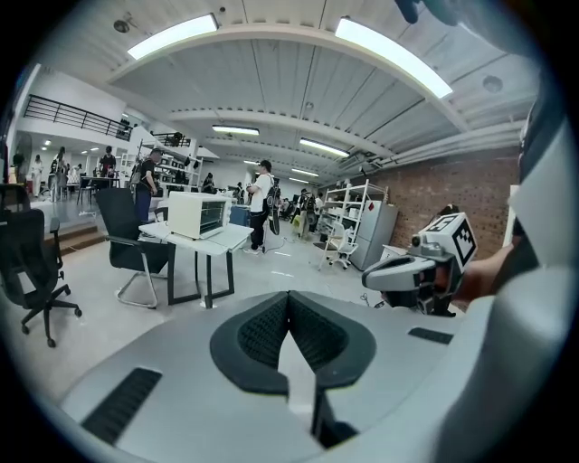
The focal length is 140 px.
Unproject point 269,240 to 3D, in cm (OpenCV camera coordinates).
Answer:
(-47.4, 35.0, 341.5)

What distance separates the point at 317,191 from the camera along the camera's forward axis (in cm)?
534.5

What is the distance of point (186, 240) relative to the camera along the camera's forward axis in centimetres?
71.8

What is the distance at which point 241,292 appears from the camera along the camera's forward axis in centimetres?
141.2

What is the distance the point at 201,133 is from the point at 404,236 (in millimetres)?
6357

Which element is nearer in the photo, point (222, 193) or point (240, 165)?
point (222, 193)

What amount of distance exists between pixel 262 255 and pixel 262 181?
1.348 m

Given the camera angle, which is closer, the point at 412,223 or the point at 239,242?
the point at 239,242

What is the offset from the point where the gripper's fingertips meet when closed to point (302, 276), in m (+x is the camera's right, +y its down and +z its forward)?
(0.224, 0.720, 1.953)

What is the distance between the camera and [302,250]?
323.0cm

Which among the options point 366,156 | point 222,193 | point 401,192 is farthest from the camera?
point 366,156

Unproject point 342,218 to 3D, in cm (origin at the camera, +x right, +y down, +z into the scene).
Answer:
(166.1, -26.9, 398.0)

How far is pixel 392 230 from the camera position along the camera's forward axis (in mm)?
2510

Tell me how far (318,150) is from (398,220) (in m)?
3.042

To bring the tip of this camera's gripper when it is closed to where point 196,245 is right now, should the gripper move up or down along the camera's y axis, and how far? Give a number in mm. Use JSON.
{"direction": "down", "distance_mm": 52}

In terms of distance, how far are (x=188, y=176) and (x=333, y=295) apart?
5072mm

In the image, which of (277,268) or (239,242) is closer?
(239,242)

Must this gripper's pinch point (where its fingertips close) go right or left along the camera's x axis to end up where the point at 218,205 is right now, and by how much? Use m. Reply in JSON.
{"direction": "left", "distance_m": 0.564}

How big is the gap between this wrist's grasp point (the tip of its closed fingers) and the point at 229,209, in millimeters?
1115

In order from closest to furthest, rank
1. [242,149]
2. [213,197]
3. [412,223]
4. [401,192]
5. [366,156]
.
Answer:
[213,197]
[412,223]
[401,192]
[366,156]
[242,149]

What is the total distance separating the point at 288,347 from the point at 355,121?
3.488 meters

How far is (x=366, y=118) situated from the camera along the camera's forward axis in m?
1.847

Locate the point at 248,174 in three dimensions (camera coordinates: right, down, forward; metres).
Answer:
(-1.549, -2.091, 5.046)

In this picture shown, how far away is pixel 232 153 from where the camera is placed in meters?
4.847

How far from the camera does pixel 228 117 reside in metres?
2.343

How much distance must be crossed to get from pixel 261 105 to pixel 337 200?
3.830 m

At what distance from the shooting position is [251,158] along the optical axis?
492.8 centimetres
